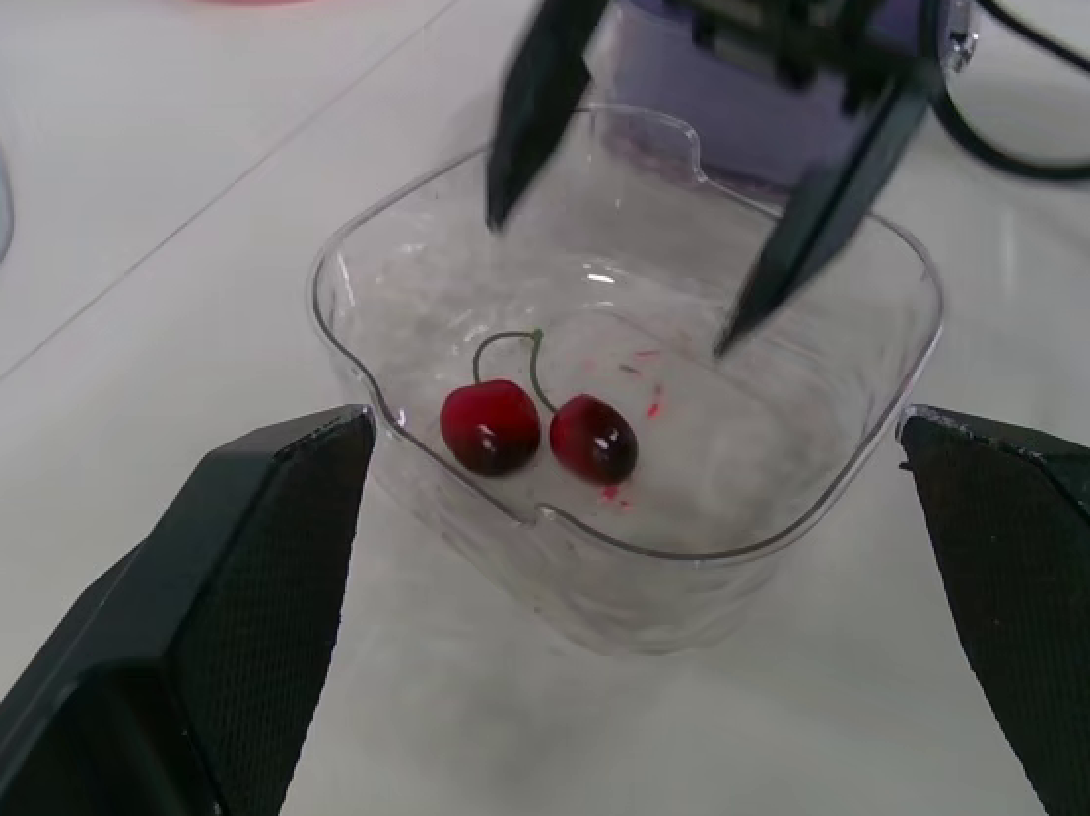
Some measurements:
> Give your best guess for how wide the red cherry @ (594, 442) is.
Approximately 30 mm.
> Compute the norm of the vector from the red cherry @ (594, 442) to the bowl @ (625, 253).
Approximately 104 mm.
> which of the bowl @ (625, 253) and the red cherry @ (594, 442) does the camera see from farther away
The bowl.
